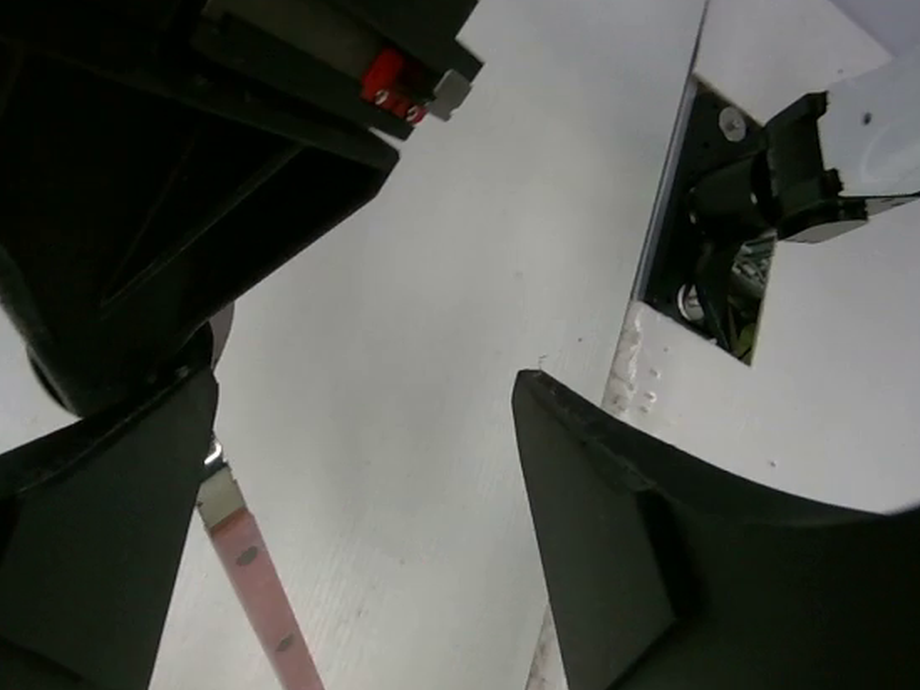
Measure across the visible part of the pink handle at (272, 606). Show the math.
True span ~ 1.1 cm
Opposite edges: (248, 617), (287, 601)
Span in the image = sqrt((287 - 248)**2 + (617 - 601)**2) = 42 px
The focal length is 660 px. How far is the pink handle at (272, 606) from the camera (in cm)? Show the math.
Distance from the camera = focal length * true span / span in the image = 660 * 1.1 / 42 = 17.3 cm
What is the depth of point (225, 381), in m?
0.344
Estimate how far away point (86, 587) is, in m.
0.086
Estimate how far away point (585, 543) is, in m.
0.096
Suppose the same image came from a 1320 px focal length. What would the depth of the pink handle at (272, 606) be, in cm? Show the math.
Distance from the camera = focal length * true span / span in the image = 1320 * 1.1 / 42 = 34.6 cm
